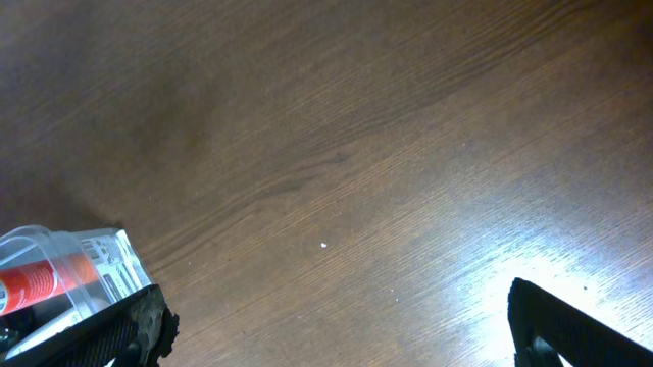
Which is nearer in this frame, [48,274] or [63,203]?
[48,274]

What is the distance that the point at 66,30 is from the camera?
32.9 cm

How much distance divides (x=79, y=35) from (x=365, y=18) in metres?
0.286

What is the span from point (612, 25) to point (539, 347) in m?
0.372

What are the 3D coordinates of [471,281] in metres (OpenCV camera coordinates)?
(0.140, 0.094, 0.312)

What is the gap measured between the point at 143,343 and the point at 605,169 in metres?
0.388

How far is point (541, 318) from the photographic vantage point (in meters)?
0.074

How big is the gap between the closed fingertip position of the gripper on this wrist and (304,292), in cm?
23.4

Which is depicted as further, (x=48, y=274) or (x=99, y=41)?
(x=99, y=41)

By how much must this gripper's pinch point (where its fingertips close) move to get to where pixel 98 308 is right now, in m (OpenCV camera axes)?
(-0.165, 0.058, 0.146)

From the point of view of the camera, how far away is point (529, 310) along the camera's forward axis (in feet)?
0.256

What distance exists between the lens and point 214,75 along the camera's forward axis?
322 mm

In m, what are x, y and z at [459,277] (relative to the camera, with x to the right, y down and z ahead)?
(0.129, 0.091, 0.312)

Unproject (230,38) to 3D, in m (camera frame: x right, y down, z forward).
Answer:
(-0.091, -0.141, 0.322)

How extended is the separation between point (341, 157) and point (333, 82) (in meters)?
0.073

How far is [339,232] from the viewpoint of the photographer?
12.47 inches

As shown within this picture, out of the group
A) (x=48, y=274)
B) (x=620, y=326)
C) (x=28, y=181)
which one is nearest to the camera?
(x=48, y=274)

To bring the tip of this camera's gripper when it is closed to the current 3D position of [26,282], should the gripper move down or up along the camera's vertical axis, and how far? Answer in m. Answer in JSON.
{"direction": "down", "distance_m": 0.030}

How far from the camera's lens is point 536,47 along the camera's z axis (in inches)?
12.28

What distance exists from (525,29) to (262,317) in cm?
37.4

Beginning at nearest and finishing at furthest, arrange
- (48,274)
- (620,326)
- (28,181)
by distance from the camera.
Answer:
1. (48,274)
2. (620,326)
3. (28,181)

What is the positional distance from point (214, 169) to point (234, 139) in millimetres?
35

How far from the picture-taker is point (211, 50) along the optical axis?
1.059 ft

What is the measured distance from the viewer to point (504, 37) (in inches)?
12.32

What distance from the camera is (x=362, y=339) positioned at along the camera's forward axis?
315 mm

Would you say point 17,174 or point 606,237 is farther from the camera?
point 17,174

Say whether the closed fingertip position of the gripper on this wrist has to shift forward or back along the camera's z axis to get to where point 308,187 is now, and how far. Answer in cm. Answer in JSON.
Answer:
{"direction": "forward", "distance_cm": 22.3}
